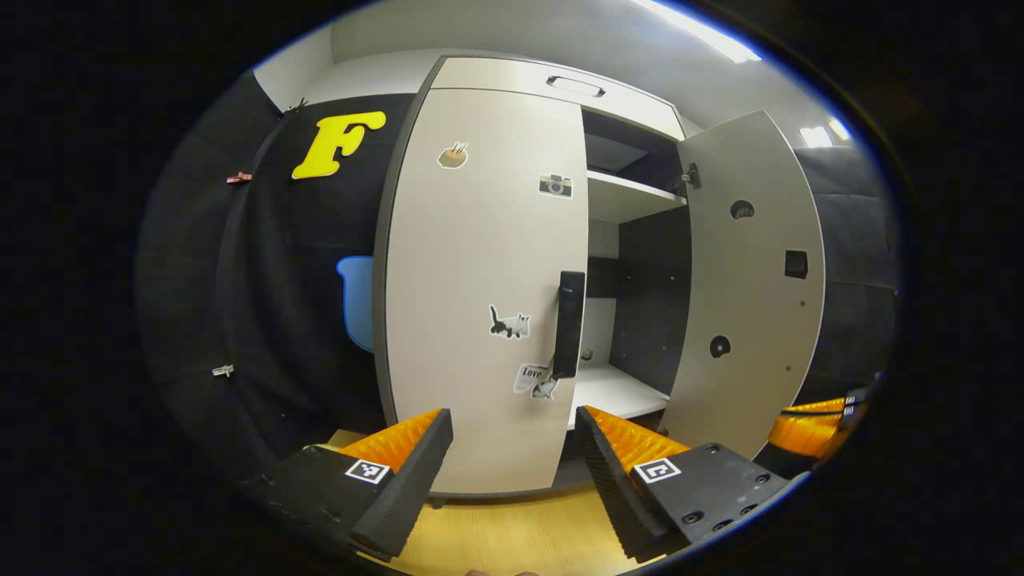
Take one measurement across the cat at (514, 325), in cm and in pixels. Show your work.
Actual size ≈ 5.0 cm
Endpoints: (491, 319), (530, 330)
Size in pixels = √((530 − 491)² + (330 − 319)²) = 41 px
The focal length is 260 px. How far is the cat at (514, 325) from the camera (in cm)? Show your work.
Distance = focal length × actual size / size in pixels = 260 × 5.0 / 41 = 31.7 cm
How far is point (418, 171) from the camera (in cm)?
27.5
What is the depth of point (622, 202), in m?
0.46
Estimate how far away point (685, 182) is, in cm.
36.4
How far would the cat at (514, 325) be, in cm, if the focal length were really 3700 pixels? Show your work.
Distance = focal length × actual size / size in pixels = 3700 × 5.0 / 41 = 451.2 cm
